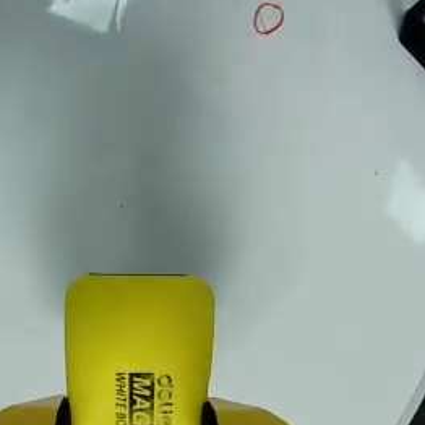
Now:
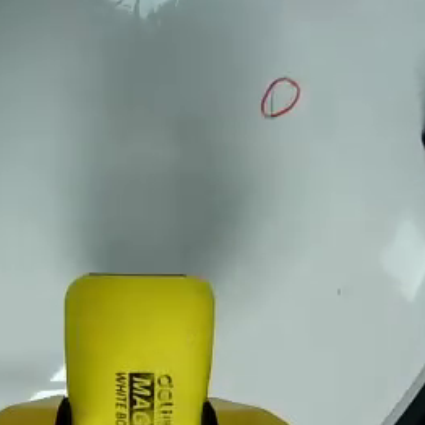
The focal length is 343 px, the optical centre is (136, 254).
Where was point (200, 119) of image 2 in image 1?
[205, 42]
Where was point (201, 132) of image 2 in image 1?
[210, 52]
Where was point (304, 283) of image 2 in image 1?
[340, 170]
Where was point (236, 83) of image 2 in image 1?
[227, 12]
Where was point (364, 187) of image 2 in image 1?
[363, 82]
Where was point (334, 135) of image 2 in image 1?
[324, 43]
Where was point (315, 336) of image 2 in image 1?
[366, 221]
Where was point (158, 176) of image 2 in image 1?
[182, 92]
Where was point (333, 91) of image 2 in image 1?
[310, 10]
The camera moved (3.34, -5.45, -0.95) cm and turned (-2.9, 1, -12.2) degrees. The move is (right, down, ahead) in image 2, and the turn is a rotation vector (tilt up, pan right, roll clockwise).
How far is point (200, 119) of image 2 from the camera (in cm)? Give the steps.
In image 1: (205, 42)
Lens distortion: too large to triangulate
Depth ≈ 19.6 cm
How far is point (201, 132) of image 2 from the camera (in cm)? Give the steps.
In image 1: (210, 52)
Lens distortion: too large to triangulate
Depth ≈ 19.6 cm
